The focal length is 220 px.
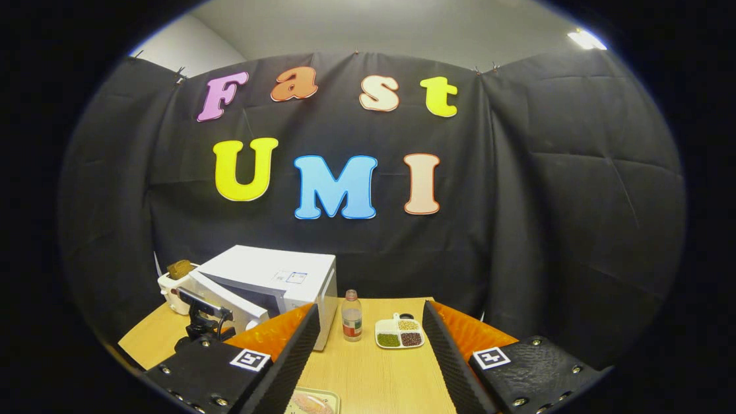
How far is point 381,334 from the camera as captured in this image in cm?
54.8

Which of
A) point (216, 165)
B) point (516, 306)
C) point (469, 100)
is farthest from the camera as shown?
point (469, 100)

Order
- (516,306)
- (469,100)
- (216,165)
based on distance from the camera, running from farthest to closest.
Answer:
(469,100), (216,165), (516,306)

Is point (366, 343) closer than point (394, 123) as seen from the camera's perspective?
Yes

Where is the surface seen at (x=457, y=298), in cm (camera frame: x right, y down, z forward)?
(47.2, 53.8, 95.3)

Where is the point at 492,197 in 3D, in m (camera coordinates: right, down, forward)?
(0.580, -0.057, 0.875)

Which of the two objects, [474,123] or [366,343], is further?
[474,123]

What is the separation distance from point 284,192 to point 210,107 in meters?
0.68

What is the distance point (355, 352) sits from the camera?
47.3 cm

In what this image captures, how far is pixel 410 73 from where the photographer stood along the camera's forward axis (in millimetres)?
867

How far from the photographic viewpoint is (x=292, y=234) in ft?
2.85

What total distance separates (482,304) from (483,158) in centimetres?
87.9

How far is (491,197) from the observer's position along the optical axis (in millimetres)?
876

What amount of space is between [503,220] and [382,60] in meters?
1.05

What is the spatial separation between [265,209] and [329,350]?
67.5 cm

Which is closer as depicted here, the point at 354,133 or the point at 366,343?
the point at 366,343

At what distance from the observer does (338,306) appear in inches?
28.34

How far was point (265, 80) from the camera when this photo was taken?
78.0 centimetres

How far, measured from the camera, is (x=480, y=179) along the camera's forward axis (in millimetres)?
900

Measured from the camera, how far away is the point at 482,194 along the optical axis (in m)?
0.89

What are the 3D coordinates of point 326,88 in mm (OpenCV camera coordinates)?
(-191, -626, 827)

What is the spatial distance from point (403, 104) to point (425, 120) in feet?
0.43

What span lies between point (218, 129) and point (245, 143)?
204 millimetres
